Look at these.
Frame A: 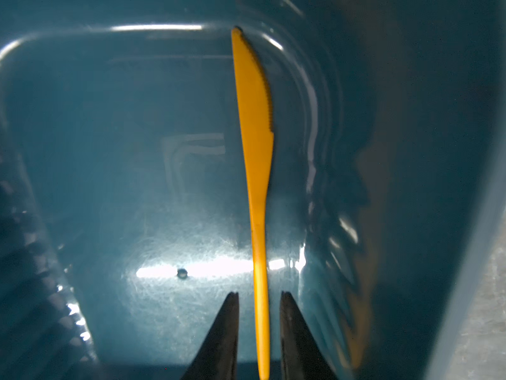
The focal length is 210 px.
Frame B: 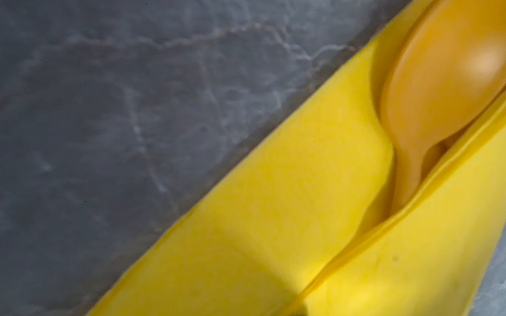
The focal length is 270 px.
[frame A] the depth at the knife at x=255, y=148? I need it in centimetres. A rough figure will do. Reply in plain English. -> From the lens, the knife at x=255, y=148 is about 9 cm away.
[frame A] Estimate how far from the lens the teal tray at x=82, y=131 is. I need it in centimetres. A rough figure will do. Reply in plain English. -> The depth of the teal tray at x=82, y=131 is 9 cm.
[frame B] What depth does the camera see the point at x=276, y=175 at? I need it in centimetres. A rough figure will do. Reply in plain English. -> Relative to the camera, the point at x=276, y=175 sits at a depth of 7 cm.
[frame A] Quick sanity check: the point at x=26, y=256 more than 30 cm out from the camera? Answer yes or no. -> no
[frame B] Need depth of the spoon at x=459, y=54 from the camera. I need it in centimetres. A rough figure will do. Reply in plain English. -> The distance from the camera to the spoon at x=459, y=54 is 7 cm.
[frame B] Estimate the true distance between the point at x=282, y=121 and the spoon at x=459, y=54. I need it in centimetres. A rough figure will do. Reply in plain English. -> Measured point to point, the point at x=282, y=121 and the spoon at x=459, y=54 are 5 cm apart.
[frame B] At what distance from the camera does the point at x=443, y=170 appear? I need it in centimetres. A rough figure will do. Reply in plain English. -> From the lens, the point at x=443, y=170 is about 8 cm away.
